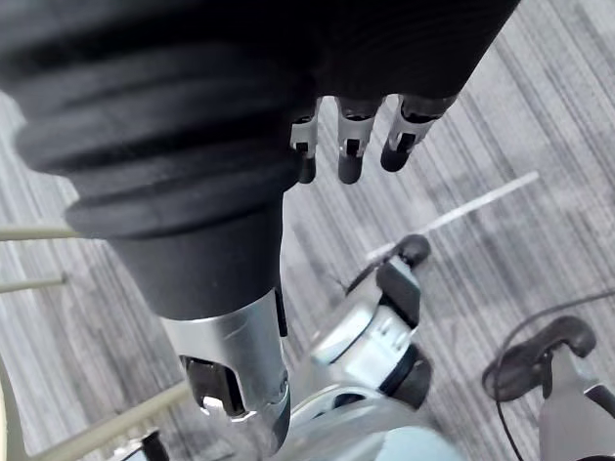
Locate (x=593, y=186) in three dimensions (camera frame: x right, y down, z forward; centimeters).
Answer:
(47.4, -7.3, 49.5)

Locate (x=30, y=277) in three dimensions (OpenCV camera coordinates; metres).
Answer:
(-0.857, 0.147, 0.883)

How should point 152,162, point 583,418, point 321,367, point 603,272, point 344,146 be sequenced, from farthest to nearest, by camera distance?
point 603,272 > point 583,418 > point 321,367 > point 344,146 > point 152,162

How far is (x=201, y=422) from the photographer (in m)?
0.709

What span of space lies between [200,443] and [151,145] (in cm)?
89.0

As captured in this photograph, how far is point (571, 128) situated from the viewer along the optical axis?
505 millimetres

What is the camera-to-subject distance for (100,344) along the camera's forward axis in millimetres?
795

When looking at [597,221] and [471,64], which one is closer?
[471,64]

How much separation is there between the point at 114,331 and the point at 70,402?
1.003 ft

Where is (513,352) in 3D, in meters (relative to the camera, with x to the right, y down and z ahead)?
(0.364, 0.215, 0.518)

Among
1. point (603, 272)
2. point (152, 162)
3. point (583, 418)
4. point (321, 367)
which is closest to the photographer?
point (152, 162)

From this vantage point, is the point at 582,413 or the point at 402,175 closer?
the point at 582,413

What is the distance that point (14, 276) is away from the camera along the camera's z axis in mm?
911

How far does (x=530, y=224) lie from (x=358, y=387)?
0.475 meters

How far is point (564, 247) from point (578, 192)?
0.094 meters

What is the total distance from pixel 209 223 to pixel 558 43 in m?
0.717

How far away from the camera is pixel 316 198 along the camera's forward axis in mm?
633

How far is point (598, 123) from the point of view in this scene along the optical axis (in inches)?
19.44

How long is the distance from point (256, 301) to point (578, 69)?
70.3 cm

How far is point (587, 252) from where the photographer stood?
1.621 ft

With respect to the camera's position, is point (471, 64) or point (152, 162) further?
point (471, 64)

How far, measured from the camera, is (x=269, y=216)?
62 mm

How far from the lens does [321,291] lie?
0.625 meters
